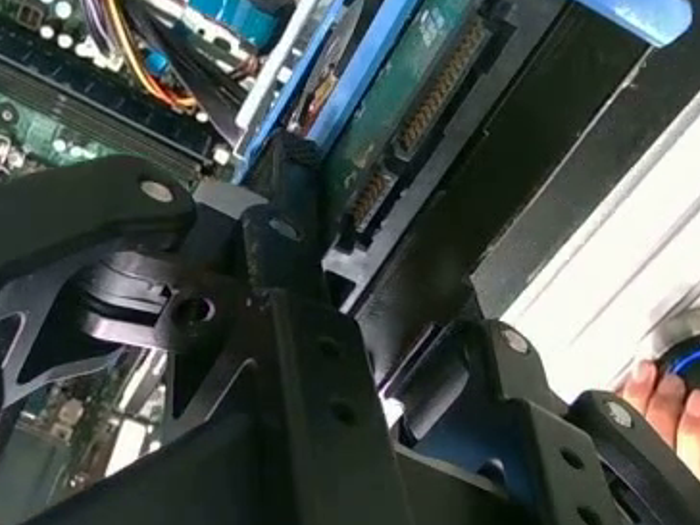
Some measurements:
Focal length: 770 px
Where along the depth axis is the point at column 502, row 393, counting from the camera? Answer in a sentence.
The estimated depth of the point at column 502, row 393 from the camera is 11.1 cm.
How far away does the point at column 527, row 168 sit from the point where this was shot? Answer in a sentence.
The distance from the camera to the point at column 527, row 168 is 12.4 cm.
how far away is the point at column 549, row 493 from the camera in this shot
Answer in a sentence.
The camera depth at the point at column 549, row 493 is 8.6 cm.
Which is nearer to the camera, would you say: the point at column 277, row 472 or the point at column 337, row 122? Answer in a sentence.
Between the point at column 277, row 472 and the point at column 337, row 122, the one closer to the camera is the point at column 277, row 472.
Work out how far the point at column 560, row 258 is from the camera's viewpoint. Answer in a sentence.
The point at column 560, row 258 lies at roughly 45.0 cm from the camera.
